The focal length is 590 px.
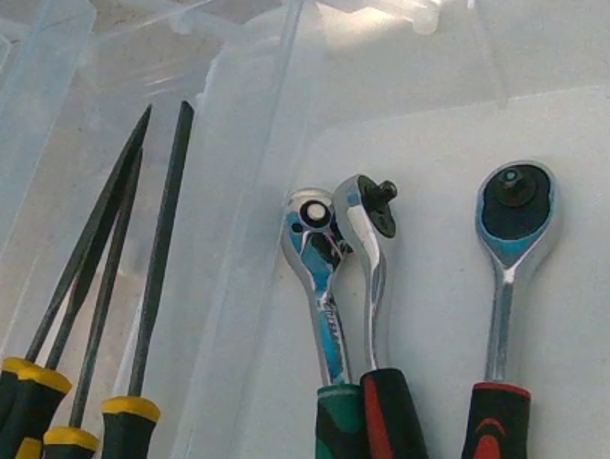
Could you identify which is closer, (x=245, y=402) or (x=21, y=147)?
(x=21, y=147)

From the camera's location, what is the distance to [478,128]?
252mm

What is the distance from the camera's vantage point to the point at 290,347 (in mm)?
243

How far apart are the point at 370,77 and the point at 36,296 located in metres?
0.161

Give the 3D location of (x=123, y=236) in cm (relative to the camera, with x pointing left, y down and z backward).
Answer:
(6.7, 0.2, -21.4)

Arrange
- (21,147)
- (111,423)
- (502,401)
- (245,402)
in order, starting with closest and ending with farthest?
(111,423)
(502,401)
(21,147)
(245,402)

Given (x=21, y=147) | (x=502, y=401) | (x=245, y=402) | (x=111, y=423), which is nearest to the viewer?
(x=111, y=423)

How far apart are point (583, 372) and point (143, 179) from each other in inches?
6.67

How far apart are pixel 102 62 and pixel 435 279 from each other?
0.164 m

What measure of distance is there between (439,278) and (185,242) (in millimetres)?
97

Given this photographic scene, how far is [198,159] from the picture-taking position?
8.81 inches

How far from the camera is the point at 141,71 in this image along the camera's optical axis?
9.79 inches

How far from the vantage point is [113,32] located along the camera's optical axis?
239mm

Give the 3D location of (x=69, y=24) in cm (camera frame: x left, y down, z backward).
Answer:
(9.0, -7.8, -22.3)

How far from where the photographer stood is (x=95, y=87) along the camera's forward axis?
25.5cm

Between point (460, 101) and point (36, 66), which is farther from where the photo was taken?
point (460, 101)

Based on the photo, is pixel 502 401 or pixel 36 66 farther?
pixel 36 66

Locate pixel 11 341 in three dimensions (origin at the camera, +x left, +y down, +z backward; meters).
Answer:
(0.110, 0.041, -0.208)

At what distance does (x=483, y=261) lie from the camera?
223mm

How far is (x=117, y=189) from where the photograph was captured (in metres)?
0.227

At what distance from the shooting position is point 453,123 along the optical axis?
0.259 meters

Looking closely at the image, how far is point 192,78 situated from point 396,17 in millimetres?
82

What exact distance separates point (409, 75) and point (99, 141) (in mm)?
133
